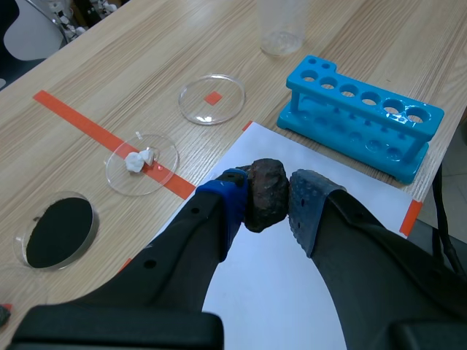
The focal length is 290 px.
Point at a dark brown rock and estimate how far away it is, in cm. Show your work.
Position in the image: (268, 181)
Edges: (261, 159), (269, 225)
Size in the image = sqrt((269 - 261)**2 + (225 - 159)**2) = 66 px
Actual size ~ 3.1 cm
Depth = focal length * actual size / size in the image = 290 * 3.1 / 66 = 13.6 cm
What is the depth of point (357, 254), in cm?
9.0
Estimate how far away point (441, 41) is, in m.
0.415
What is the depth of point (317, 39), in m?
0.445
